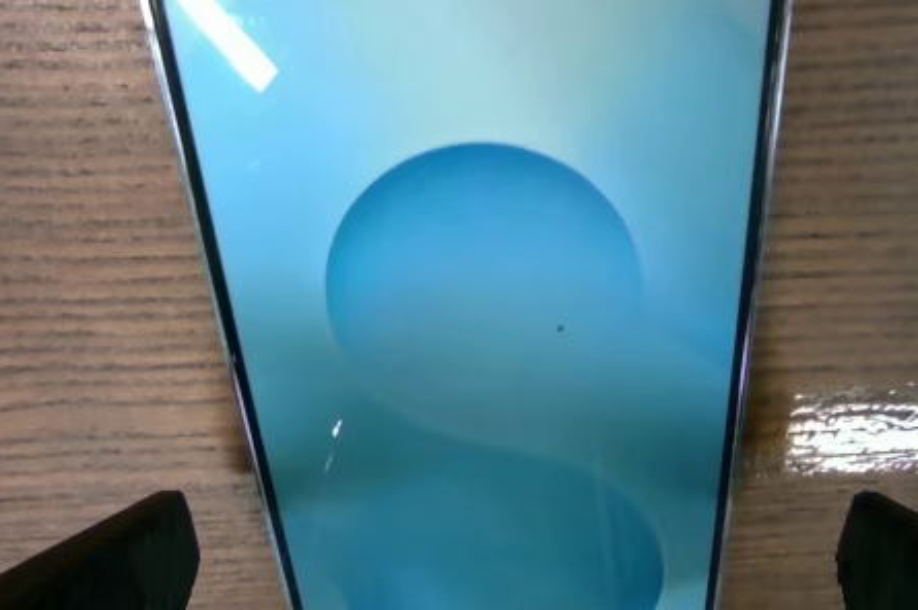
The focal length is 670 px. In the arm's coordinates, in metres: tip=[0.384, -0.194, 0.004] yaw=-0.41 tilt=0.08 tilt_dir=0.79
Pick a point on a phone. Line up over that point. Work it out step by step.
Phone: at (483, 310)
Going straight down, the gripper lands at: (518, 497)
Gap right in the picture: about -0.005 m
Gap up in the picture: about 0.032 m
Picture right, in the arm's axes = (cos(yaw), sin(yaw)) = (cos(-0.41), sin(-0.41)) = (0.917, -0.399)
Picture up, in the arm's axes = (-sin(yaw), cos(yaw)) = (0.399, 0.917)
Move = gap right * picture right + gap up * picture up = -0.005 * (0.917, -0.399) + 0.032 * (0.399, 0.917) = (0.008, 0.031) m
New position = tip + move = (0.384, -0.194) + (0.008, 0.031) = (0.392, -0.163) m
Length of the move = sqrt(0.008^2 + 0.031^2) = 0.032 m
Lined up before moving (within 0.02 m)? 0.032 >= 0.02, so no
